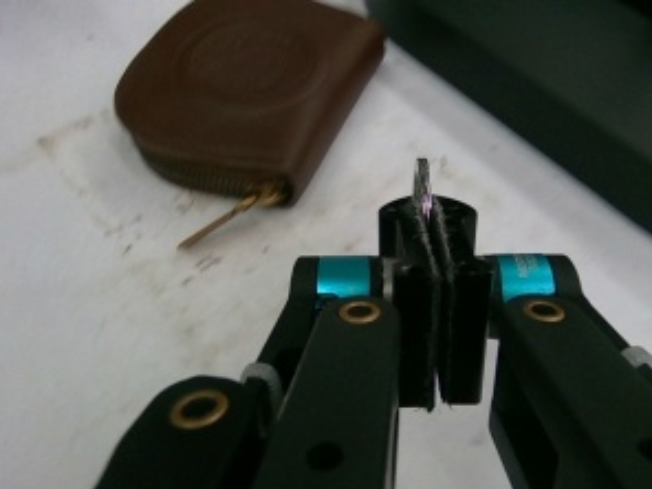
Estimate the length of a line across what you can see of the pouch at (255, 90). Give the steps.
Real span ≈ 8.8 cm
Endpoints: (157, 33), (335, 138)
Span in the image = √((335 − 157)² + (138 − 33)²) = 207 px
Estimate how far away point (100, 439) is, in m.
0.139
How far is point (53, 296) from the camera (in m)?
0.163
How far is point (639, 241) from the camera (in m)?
0.188
